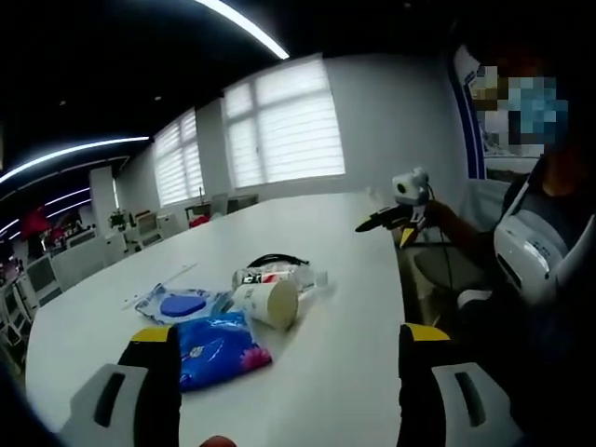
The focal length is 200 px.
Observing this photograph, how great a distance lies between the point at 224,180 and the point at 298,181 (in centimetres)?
127.5

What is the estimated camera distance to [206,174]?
10.146 ft

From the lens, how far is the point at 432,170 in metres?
1.721

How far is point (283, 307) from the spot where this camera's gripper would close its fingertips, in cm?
15.3

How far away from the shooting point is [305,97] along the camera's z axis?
2093mm

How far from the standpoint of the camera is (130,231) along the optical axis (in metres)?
2.429

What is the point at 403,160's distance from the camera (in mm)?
1843

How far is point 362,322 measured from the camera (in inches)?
10.12

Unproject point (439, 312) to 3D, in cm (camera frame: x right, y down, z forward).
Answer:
(101.8, 54.0, 103.6)

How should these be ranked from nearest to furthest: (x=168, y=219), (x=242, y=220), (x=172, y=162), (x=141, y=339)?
(x=141, y=339), (x=242, y=220), (x=168, y=219), (x=172, y=162)

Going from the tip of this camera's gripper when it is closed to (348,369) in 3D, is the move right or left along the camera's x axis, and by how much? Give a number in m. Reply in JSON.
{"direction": "right", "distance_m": 0.066}

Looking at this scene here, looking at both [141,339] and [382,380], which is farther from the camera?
[382,380]

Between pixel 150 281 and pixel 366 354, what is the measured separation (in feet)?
1.946

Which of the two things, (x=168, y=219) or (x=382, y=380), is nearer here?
(x=382, y=380)

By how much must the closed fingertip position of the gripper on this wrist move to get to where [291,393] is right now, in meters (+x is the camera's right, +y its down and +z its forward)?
(-0.001, 0.121, 0.041)

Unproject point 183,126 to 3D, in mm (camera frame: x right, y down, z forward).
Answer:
(-2198, -2180, 3044)

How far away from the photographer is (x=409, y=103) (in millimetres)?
1571

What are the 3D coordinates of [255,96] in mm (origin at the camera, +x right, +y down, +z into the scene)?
(-568, -2045, 2340)

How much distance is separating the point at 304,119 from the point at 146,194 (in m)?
4.537

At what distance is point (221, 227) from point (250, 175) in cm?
195.9

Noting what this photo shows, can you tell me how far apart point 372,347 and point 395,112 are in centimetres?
236.4

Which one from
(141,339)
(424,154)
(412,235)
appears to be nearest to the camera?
(141,339)

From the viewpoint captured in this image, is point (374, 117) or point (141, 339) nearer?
point (141, 339)

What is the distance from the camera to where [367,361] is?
18.9cm

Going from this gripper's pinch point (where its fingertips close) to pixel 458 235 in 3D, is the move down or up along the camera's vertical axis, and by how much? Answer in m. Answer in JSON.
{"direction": "up", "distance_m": 0.052}

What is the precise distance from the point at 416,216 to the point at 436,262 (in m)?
0.909

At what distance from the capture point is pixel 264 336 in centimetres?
26.0
